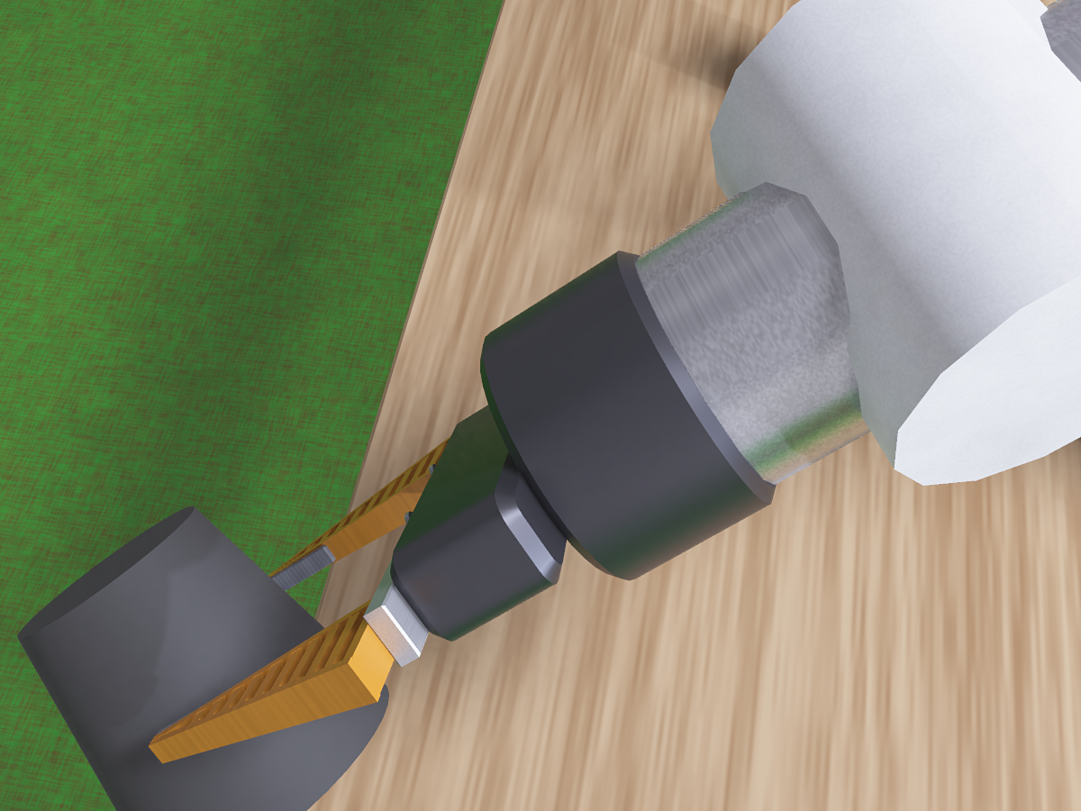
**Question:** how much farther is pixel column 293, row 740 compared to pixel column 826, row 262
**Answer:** 2.2 inches

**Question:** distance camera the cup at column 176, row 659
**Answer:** 12.3 inches

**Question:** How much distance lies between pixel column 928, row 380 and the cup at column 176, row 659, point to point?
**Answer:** 7.8 inches

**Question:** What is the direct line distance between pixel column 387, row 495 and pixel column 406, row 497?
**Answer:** 0.4 inches

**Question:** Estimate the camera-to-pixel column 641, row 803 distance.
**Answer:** 18.3 inches

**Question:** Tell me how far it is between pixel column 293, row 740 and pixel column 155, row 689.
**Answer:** 1.5 inches

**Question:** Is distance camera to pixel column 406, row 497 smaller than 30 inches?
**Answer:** yes

